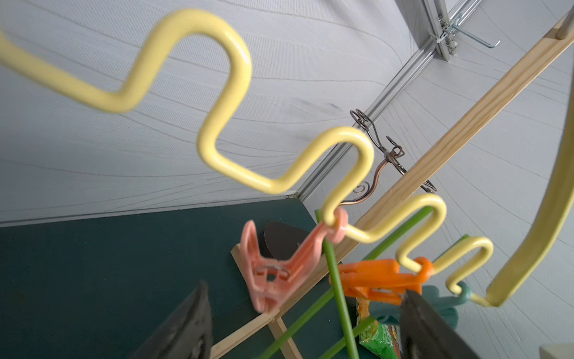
Q1. Camera-to-point (481, 126) range?
[A] 473 millimetres
[B] 287 millimetres
[C] 779 millimetres
[D] 174 millimetres
A1. B

Q2. From where this photo was taken, how far away is point (166, 180)?
[A] 484 millimetres
[B] 1186 millimetres
[C] 758 millimetres
[D] 309 millimetres
A2. A

Q3. Depth reading at point (464, 38)?
[A] 938 millimetres
[B] 602 millimetres
A3. B

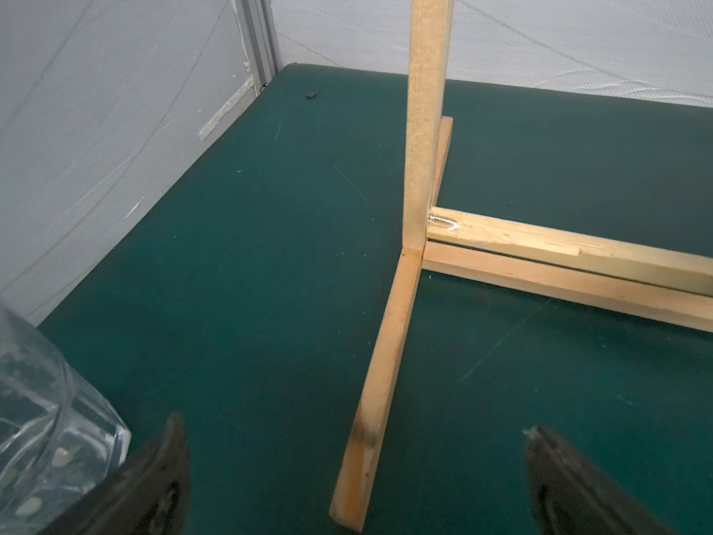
Q4. Camera-to-point (712, 384) range?
[A] 167 millimetres
[B] 17 millimetres
[C] 79 millimetres
[D] 37 millimetres
A4. A

Q5. From where this photo was taken, how far away is point (201, 70)?
[A] 218 millimetres
[B] 349 millimetres
A5. B

Q6. Depth reading at point (667, 376)?
[A] 42 millimetres
[B] 85 millimetres
[C] 171 millimetres
A6. C

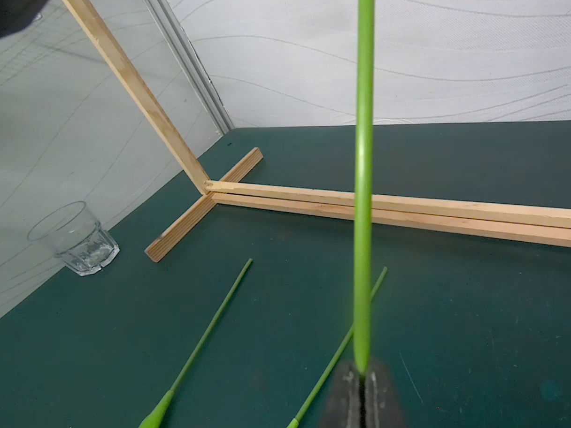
Q7. Camera-to-point (224, 67) range?
[A] 284 millimetres
[B] 169 millimetres
[C] 794 millimetres
[D] 474 millimetres
A7. C

Q8. From where this photo was taken, how far away is point (306, 6)?
[A] 569 millimetres
[B] 354 millimetres
A8. A

Q9. Depth reading at point (150, 346)?
[A] 423 millimetres
[B] 797 millimetres
A9. A

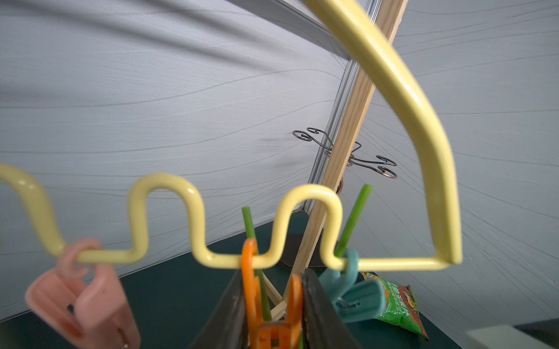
Q10. Camera-to-point (297, 50) range?
[A] 821 millimetres
[B] 2510 millimetres
[C] 470 millimetres
[D] 1435 millimetres
A10. C

Q11. From where this photo was taken, how far away is point (241, 58)?
[A] 236 millimetres
[B] 394 millimetres
[C] 658 millimetres
A11. B

Q12. Depth reading at point (428, 207)?
[A] 175 millimetres
[B] 84 millimetres
A12. B

